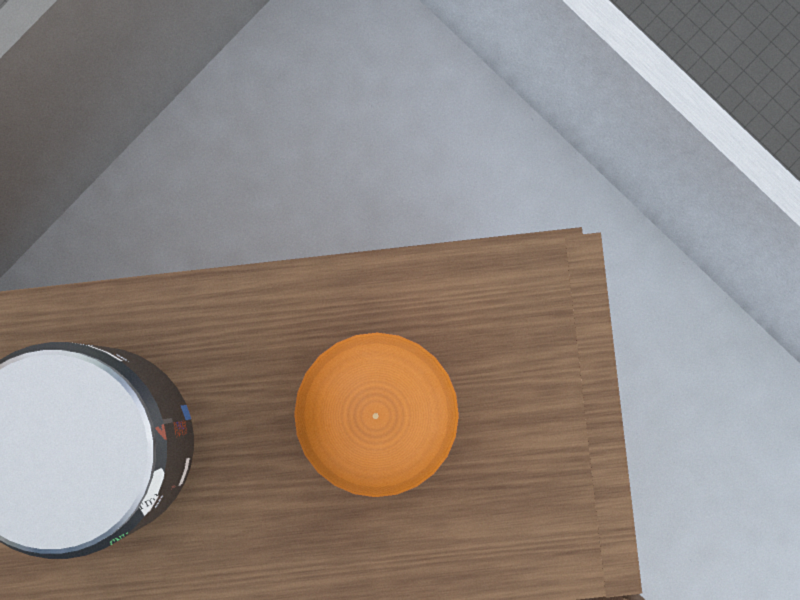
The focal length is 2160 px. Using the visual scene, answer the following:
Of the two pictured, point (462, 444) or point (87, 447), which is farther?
point (462, 444)

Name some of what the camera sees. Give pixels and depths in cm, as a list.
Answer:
- jar [86,447]: 87.3 cm

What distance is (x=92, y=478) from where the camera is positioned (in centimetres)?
87.3

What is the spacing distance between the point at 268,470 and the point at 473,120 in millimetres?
819

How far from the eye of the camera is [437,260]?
102.1cm

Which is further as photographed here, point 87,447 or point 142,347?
point 142,347

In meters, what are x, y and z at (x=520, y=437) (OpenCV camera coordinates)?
(0.057, 0.065, 1.018)

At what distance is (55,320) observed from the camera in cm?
102.0

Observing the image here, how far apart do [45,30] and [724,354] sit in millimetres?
721

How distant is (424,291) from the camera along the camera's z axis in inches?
40.16

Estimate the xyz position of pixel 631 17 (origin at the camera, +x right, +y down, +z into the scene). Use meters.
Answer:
(0.292, -0.357, 2.722)

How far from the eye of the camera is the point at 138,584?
1.015 m

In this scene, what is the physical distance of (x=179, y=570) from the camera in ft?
3.330

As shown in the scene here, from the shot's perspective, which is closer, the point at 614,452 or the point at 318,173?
the point at 614,452

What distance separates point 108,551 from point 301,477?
3.83 inches

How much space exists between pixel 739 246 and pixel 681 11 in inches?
47.79

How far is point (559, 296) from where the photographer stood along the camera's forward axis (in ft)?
3.347

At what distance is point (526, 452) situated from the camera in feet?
3.338
